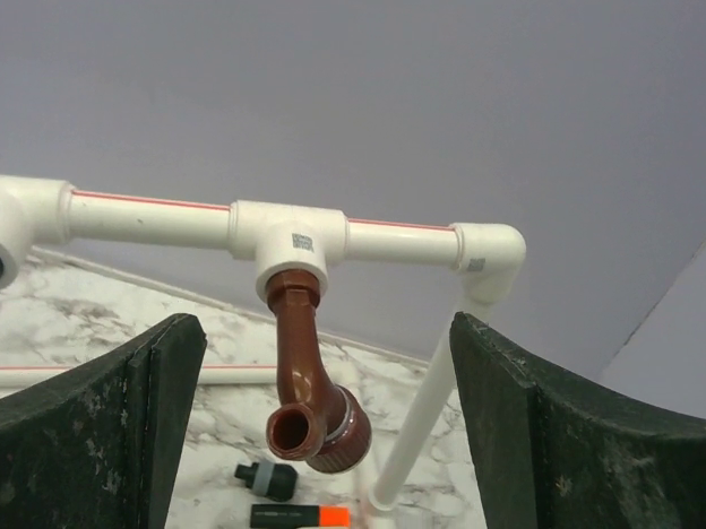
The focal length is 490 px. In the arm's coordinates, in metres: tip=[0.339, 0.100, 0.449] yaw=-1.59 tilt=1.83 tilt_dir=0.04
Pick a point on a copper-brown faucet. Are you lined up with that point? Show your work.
Copper-brown faucet: at (317, 427)
Where the gripper would land if lowered vertically: (295, 439)
Offset right in the image ≈ 0.007 m
Offset up in the image ≈ 0.002 m
Image right, in the arm's axes = (cos(yaw), sin(yaw)) = (cos(-1.59), sin(-1.59)) = (-0.019, -1.000)
Image up, in the arm's axes = (-sin(yaw), cos(yaw)) = (1.000, -0.019)
Move = offset right × image right + offset up × image up = 0.007 × (-0.019, -1.000) + 0.002 × (1.000, -0.019) = (0.002, -0.007) m
Goal = tip + move = (0.339, 0.100) + (0.002, -0.007) = (0.341, 0.093) m
Length of the move = √(0.002² + (-0.007)²) = 0.007 m
Lined up (within 0.02 m)? 0.007 < 0.02, so yes
